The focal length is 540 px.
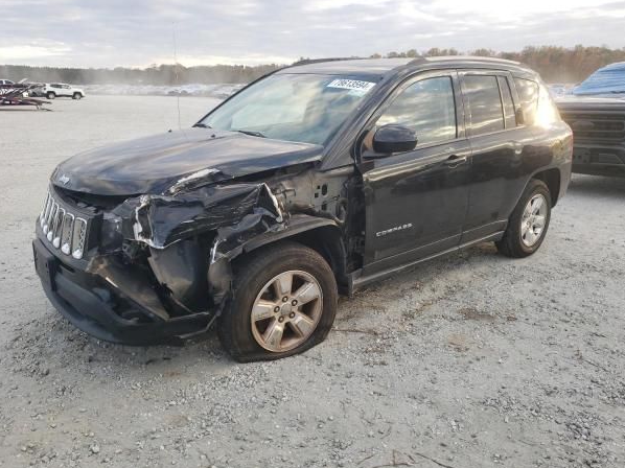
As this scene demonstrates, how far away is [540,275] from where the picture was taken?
5037 mm

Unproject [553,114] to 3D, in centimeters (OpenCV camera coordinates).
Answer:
(246, -122, 554)

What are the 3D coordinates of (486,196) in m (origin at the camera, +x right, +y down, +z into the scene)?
(1.49, -0.32, 4.66)

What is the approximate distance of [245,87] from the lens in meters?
5.04

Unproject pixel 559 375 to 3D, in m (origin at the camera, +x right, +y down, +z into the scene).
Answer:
(1.52, 0.87, 3.35)

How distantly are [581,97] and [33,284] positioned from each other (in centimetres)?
864

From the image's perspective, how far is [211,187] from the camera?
307cm

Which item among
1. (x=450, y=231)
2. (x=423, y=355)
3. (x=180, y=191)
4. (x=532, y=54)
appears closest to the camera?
(x=180, y=191)

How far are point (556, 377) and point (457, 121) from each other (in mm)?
2080

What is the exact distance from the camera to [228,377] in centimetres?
328

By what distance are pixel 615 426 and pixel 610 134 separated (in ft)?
20.9

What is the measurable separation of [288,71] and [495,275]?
8.69 feet

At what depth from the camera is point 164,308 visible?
2998 mm

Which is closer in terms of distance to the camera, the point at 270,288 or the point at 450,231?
the point at 270,288

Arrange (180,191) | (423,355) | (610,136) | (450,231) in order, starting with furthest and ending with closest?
(610,136), (450,231), (423,355), (180,191)

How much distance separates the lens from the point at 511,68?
507cm

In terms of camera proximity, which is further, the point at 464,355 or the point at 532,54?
the point at 532,54

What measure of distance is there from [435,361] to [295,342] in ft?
2.99

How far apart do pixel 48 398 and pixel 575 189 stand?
8.39 m

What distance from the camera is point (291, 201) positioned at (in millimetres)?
3347

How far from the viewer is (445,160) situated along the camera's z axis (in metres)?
4.18

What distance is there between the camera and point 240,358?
336cm
